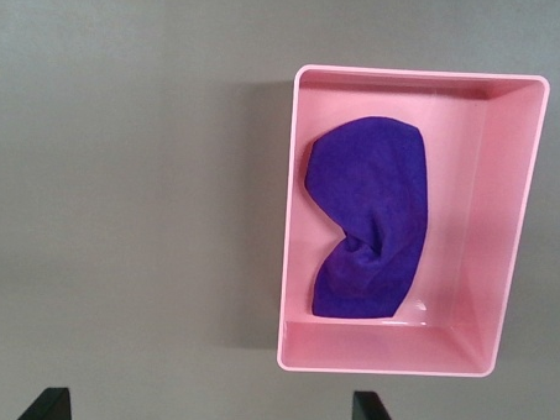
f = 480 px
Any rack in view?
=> no
Find the bin. Give the pixel, then the depth in centimetres.
=> column 504, row 225, 51.7 cm
Give the depth of pixel column 318, row 17 relative to the camera. Tell me briefly.
=> About 53.6 cm.
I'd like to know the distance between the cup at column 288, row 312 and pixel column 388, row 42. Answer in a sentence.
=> This photo doesn't show any cup.
the depth at pixel column 36, row 205? Tell me briefly.
=> 56.4 cm.
Give the pixel coordinates of the cloth.
=> column 375, row 219
